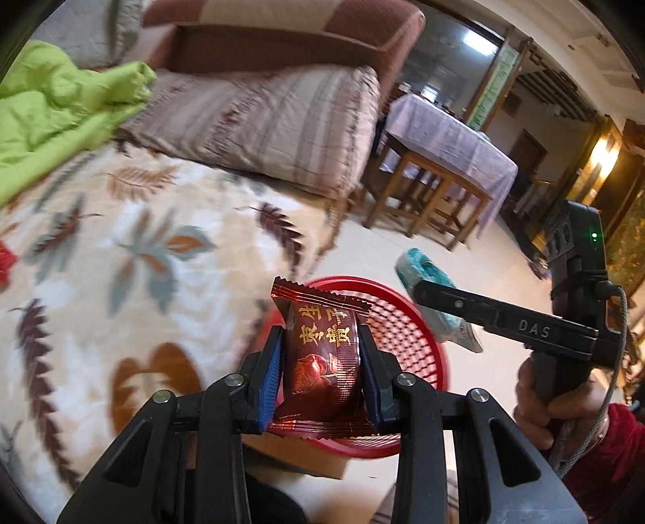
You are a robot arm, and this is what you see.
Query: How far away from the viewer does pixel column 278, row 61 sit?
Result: 0.472 meters
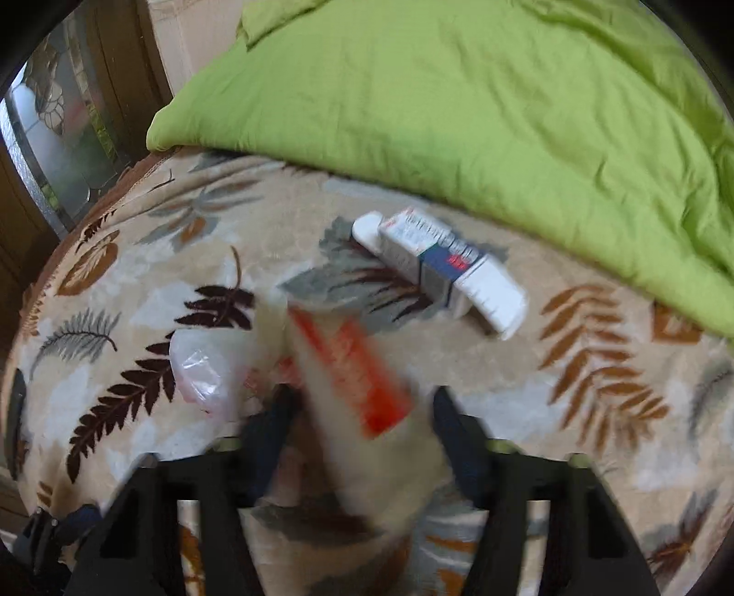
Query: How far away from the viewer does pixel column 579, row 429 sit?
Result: 0.130 meters
